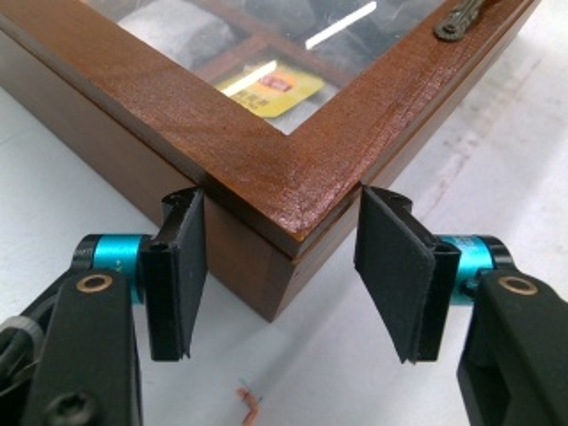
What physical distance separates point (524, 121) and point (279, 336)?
0.594ft

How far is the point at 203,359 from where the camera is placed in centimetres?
12.8

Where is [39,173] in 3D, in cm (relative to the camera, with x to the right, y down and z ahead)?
(-10.5, -1.7, 15.6)

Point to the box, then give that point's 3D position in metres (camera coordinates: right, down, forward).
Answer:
(290, 199), at (0.001, -0.003, 0.083)

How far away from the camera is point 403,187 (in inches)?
7.13

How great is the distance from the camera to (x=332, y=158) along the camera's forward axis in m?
0.09

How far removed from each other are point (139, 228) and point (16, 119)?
3.42 inches

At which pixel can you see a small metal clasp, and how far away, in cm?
(460,20), 12.8 cm

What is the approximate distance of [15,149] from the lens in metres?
0.16

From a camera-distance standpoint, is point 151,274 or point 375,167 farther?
point 375,167

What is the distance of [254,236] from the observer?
8.8cm

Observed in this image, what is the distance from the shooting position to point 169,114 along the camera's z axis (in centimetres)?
9.1

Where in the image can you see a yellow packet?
(272, 86)

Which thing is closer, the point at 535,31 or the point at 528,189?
the point at 528,189

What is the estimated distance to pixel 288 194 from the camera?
83mm

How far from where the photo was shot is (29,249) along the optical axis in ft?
0.45

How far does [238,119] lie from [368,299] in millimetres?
90

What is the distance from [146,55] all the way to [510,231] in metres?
0.16

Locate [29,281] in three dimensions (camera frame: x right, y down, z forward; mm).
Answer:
(-93, 25, 132)

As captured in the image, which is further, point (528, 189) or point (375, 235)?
point (528, 189)
